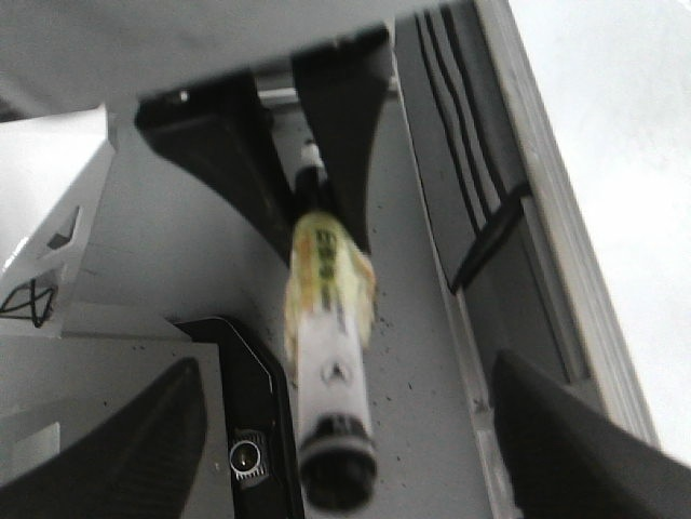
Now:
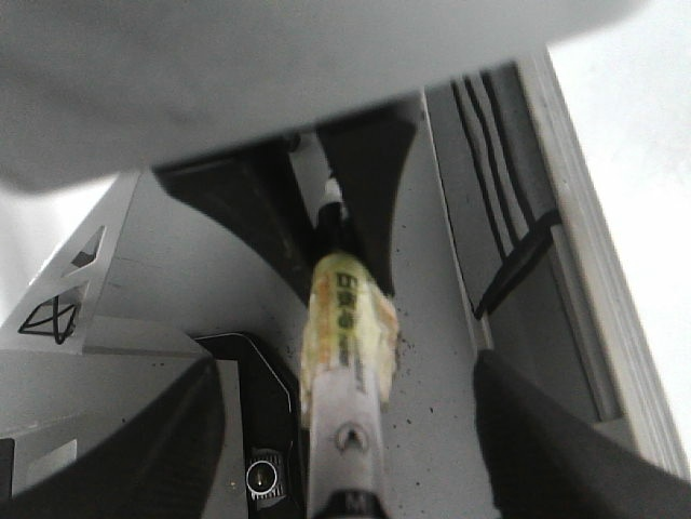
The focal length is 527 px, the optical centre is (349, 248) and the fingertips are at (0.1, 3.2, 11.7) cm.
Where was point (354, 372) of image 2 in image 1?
[336, 316]
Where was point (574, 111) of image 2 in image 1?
[541, 81]
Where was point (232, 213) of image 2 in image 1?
[214, 170]
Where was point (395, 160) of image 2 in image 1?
[372, 118]
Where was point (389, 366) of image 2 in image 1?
[367, 315]
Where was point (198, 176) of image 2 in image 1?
[183, 133]
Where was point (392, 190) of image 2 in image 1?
[369, 148]
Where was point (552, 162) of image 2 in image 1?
[521, 132]
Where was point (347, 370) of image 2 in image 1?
[329, 315]
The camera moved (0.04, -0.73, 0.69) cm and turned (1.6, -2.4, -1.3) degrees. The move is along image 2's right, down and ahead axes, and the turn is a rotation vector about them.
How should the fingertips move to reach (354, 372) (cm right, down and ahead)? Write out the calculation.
In image 1: (336, 316)
Lens distortion: small
With the camera's turn undone = (336, 316) rotated by (-1.6, 2.4, 1.3) degrees = (356, 331)
Disparity in y = 331 - 372 = -41 px
Pixels from centre = 331 - 248 = 83 px
Depth = (focal length × move down - pixels from centre × move ahead) / disparity = (527 × (-0.73) - 83 × 0.69) / (-41) = (-384.71 - 57.27) / (-41) = -441.98 / (-41) = 10.8 cm
Right of the camera = (x - centre x) × depth / focal length = (354 - 349) × 10.8 / 527 = 0.1 cm
Down from the camera = (y - centre y) × depth / focal length = (372 - 248) × 10.8 / 527 = 2.5 cm
Offset = (right, down, depth) - fingertips = (0.1, 2.5, 10.8) - (0.1, 3.2, 11.7) = (0.0, -0.7, -0.9) cm
Between the fingers? yes
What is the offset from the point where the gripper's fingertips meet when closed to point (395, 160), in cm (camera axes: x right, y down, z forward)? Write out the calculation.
In image 1: (372, 118)
Lens distortion: small
With the camera's turn undone = (372, 118) rotated by (-1.6, 2.4, 1.3) degrees = (397, 134)
Disparity in y = 134 - 160 = -26 px
Pixels from centre = 134 - 248 = -114 px
Depth = (focal length × move down - pixels from centre × move ahead) / disparity = (527 × (-0.73) - (-114) × 0.69) / (-26) = (-384.71 - (-78.66)) / (-26) = -306.05 / (-26) = 11.8 cm
Right of the camera = (x - centre x) × depth / focal length = (395 - 349) × 11.8 / 527 = 1.0 cm
Down from the camera = (y - centre y) × depth / focal length = (160 - 248) × 11.8 / 527 = -2.0 cm
Offset = (right, down, depth) - fingertips = (1.0, -2.0, 11.8) - (0.1, 3.2, 11.7) = (0.9, -5.2, 0.1) cm
Between the fingers? no
